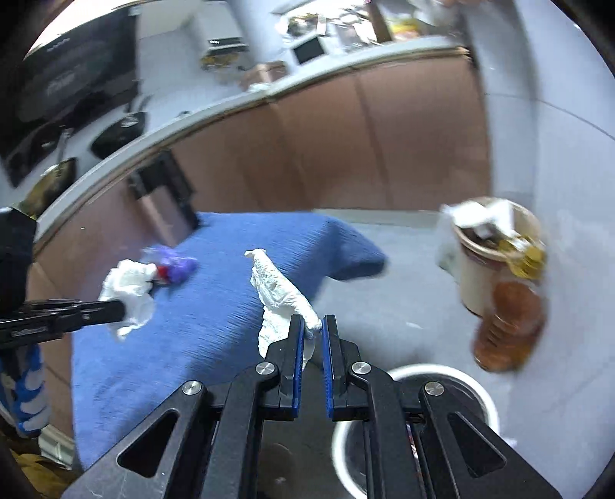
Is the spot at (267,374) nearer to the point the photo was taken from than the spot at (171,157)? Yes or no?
yes
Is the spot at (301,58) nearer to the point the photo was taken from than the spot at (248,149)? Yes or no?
no
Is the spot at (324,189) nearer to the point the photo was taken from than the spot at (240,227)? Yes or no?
no
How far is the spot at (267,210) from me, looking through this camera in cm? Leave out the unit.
101.8
